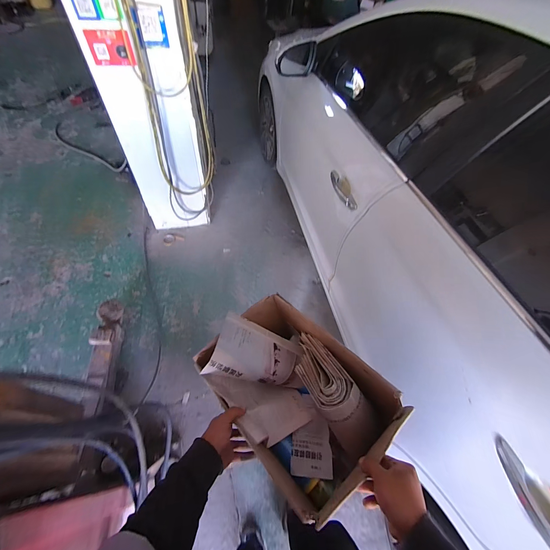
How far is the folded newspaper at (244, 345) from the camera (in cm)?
71.0
